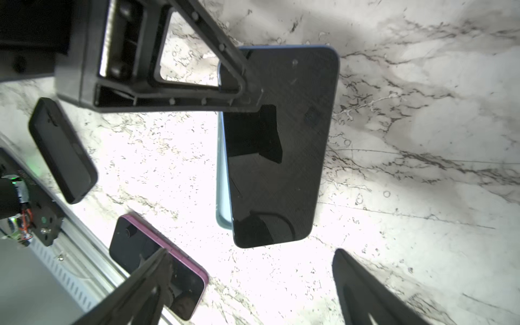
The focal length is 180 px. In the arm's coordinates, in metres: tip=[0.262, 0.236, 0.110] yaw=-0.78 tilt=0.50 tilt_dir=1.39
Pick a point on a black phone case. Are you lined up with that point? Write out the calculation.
Black phone case: at (74, 156)
Where the gripper would land: (271, 218)
Error right in the image ≈ -0.296 m
Error up in the image ≈ 0.040 m
Image right, in the arm's axes = (cos(yaw), sin(yaw)) = (cos(-0.78), sin(-0.78)) = (0.711, -0.703)
Image up, in the arm's axes = (-sin(yaw), cos(yaw)) = (0.703, 0.711)
Move = error right · image right + error up · image up = -0.296 · (0.711, -0.703) + 0.040 · (0.703, 0.711) = (-0.182, 0.237) m
New position = tip + move = (0.262, 0.236) + (-0.182, 0.237) = (0.080, 0.473) m
Length of the move = √((-0.182)² + 0.237²) = 0.299 m
Lined up (within 0.02 m)? 0.299 ≥ 0.02, so no
